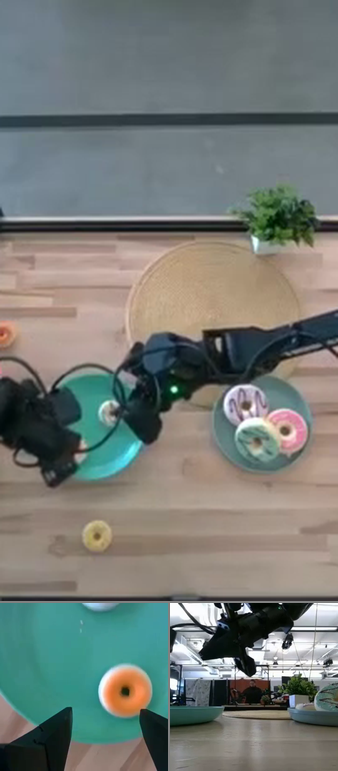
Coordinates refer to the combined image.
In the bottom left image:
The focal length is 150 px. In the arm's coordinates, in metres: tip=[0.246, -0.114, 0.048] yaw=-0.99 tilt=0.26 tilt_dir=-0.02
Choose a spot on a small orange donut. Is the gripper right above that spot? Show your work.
Small orange donut: at (125, 690)
Spot straight below the gripper: (101, 705)
Error right in the picture ≈ 0.023 m
Error up in the picture ≈ 0.012 m
Picture right, in the arm's axes = (cos(yaw), sin(yaw)) = (cos(-0.99), sin(-0.99)) = (0.549, -0.836)
Picture up, in the arm's axes = (-sin(yaw), cos(yaw)) = (0.836, 0.549)
Move = error right * picture right + error up * picture up = 0.023 * (0.549, -0.836) + 0.012 * (0.836, 0.549) = (0.023, -0.013) m
New position = tip + move = (0.246, -0.114) + (0.023, -0.013) = (0.269, -0.127) m
Length of the move = sqrt(0.023^2 + (-0.013)^2) = 0.026 m
Lined up (within 0.02 m)? 0.026 >= 0.02, so no
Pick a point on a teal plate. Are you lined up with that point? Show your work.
Teal plate: at (14, 659)
Spot straight below the gripper: (101, 705)
Error right in the picture ≈ -0.074 m
Error up in the picture ≈ 0.041 m
Picture right, in the arm's axes = (cos(yaw), sin(yaw)) = (cos(-0.99), sin(-0.99)) = (0.549, -0.836)
Picture up, in the arm's axes = (-sin(yaw), cos(yaw)) = (0.836, 0.549)
Move = error right * picture right + error up * picture up = -0.074 * (0.549, -0.836) + 0.041 * (0.836, 0.549) = (-0.006, 0.084) m
New position = tip + move = (0.246, -0.114) + (-0.006, 0.084) = (0.240, -0.030) m
Length of the move = sqrt((-0.006)^2 + 0.084^2) = 0.084 m
Lined up (within 0.02 m)? 0.084 >= 0.02, so no
